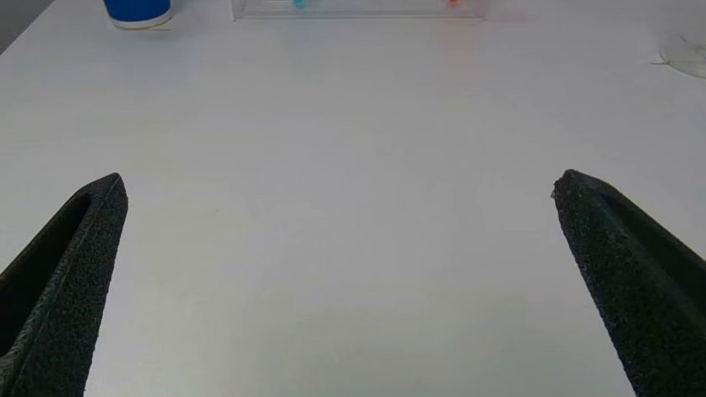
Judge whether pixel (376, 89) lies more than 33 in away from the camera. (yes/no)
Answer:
no
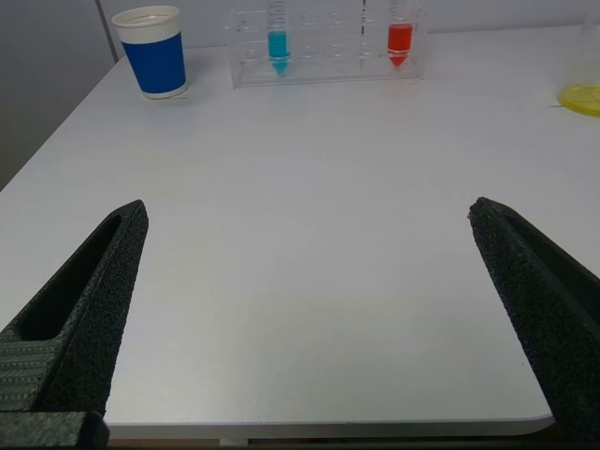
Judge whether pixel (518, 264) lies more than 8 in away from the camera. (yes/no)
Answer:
no
